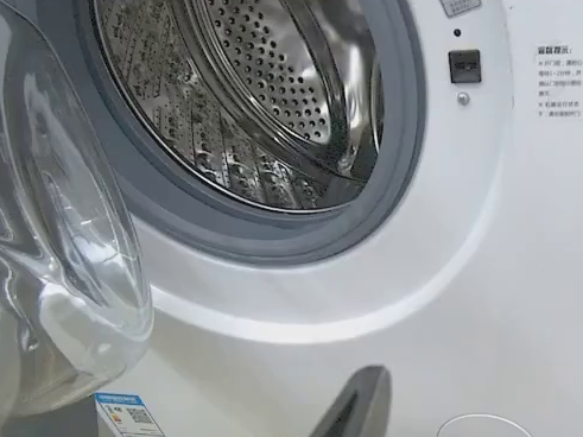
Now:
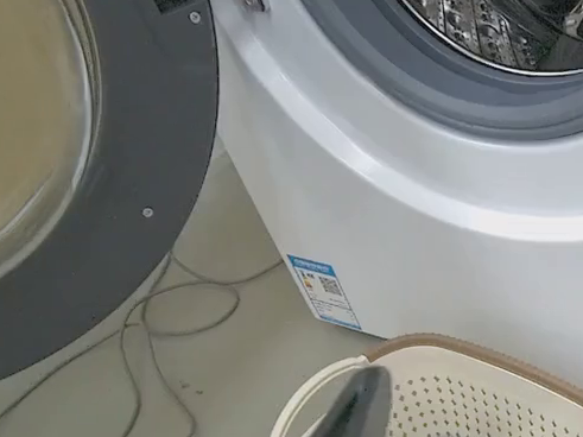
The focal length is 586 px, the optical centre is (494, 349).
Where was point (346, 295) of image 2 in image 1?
[156, 421]
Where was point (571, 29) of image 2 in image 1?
[345, 170]
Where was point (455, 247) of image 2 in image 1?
[251, 358]
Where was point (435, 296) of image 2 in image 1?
[241, 406]
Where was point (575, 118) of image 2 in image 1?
[329, 243]
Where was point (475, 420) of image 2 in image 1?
out of view
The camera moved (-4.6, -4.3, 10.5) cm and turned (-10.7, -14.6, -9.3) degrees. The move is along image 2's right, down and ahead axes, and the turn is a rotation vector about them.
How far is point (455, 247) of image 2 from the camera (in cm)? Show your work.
Match in image 1: (251, 358)
Lens distortion: small
Without the rotation = (251, 358) rotated by (10.7, 14.6, 9.3) degrees = (420, 225)
Disparity in x = 420 − 455 = -35 px
Pixels from centre = 420 − 494 = -74 px
Depth = (focal length × move right − pixels from centre × move ahead) ÷ disparity = (586 × (-4.6) − (-74) × 10.5) ÷ (-35) = (-2695.6 − (-777)) ÷ (-35) = -1918.6 ÷ (-35) = 54.8 cm
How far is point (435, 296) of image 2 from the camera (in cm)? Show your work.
Match in image 1: (241, 406)
Lens distortion: small
Without the rotation = (241, 406) rotated by (10.7, 14.6, 9.3) degrees = (406, 269)
Disparity in x = 406 − 435 = -29 px
Pixels from centre = 406 − 494 = -88 px
Depth = (focal length × move right − pixels from centre × move ahead) ÷ disparity = (586 × (-4.6) − (-88) × 10.5) ÷ (-29) = (-2695.6 − (-924)) ÷ (-29) = -1771.6 ÷ (-29) = 61.1 cm
